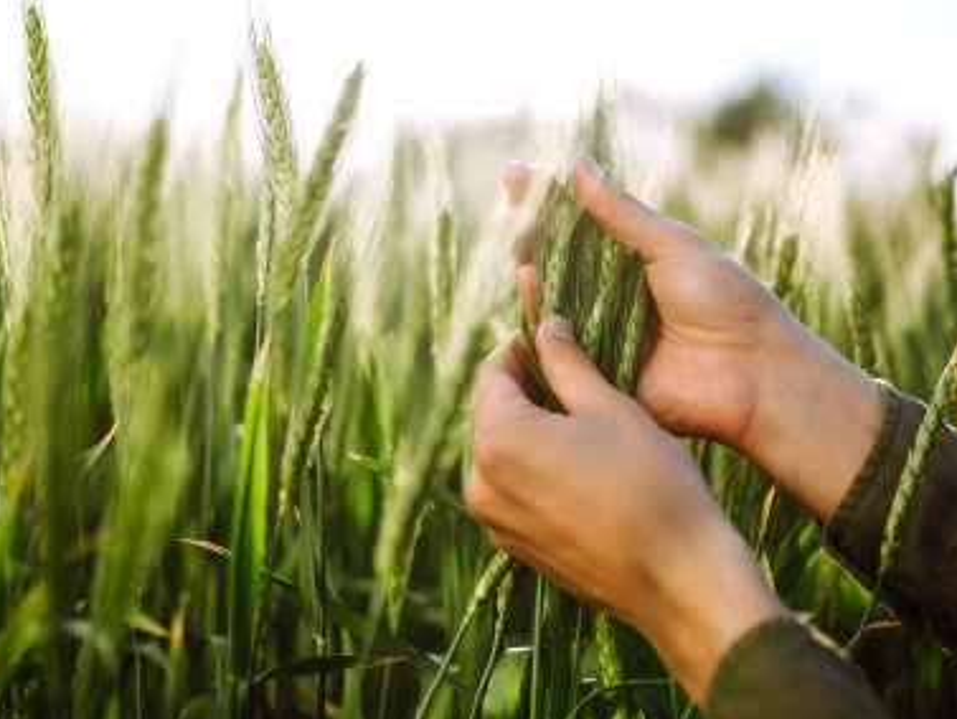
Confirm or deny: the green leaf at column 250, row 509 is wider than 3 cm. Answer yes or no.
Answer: no
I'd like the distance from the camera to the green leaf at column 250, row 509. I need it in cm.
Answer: 52.6 cm
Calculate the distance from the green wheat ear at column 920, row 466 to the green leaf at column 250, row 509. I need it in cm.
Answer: 29.7 cm
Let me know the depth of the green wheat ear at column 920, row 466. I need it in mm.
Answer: 515 mm
